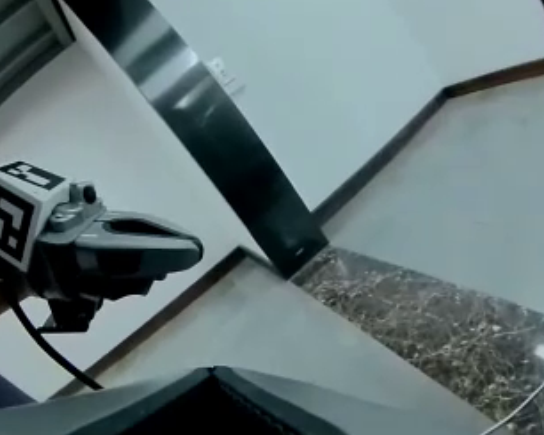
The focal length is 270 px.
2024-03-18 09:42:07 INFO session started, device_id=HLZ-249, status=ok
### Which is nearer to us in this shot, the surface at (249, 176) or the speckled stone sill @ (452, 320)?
the speckled stone sill @ (452, 320)

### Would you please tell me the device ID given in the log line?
The device ID is HLZ-249.

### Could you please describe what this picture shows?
It is a tilted indoor view of pale walls with dark skirting, a dark glossy upright frame, a speckled brown strip on the floor, and a dark gripper-like device with a black-and-white marker on the left.

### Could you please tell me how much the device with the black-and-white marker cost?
I can't tell its price from the photo.

